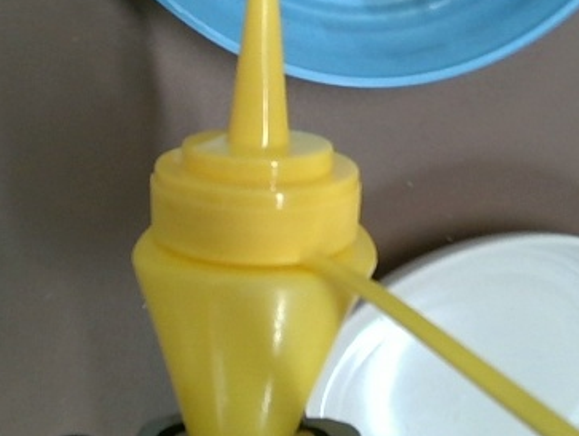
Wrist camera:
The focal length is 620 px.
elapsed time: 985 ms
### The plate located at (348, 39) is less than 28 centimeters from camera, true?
Yes

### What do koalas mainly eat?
Eucalyptus leaves

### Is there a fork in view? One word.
No

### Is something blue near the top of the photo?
Yes, at the top right

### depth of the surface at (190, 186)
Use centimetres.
About 10.6 centimeters

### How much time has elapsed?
985 ms

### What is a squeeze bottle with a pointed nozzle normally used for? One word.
Dispensing

